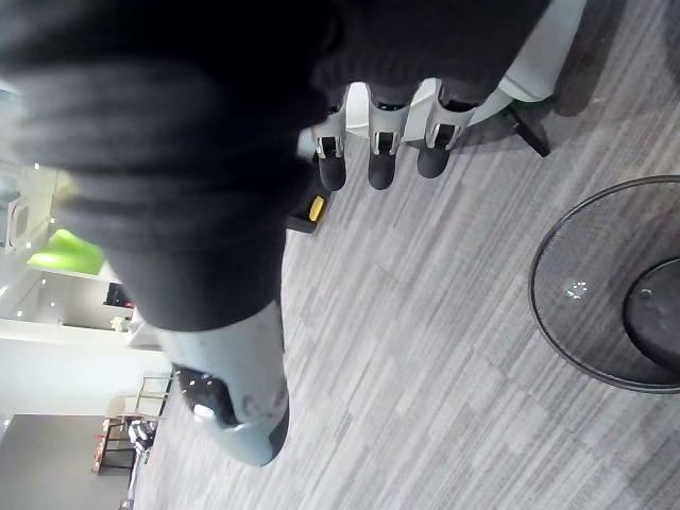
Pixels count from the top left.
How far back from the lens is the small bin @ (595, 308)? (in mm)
563 millimeters.
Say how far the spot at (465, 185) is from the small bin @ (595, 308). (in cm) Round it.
44 centimeters.
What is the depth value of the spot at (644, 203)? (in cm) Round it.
53 centimeters.
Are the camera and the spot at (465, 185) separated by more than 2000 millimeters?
Nope.
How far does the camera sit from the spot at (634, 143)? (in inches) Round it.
22 inches.
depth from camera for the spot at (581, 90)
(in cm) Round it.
66 centimeters.
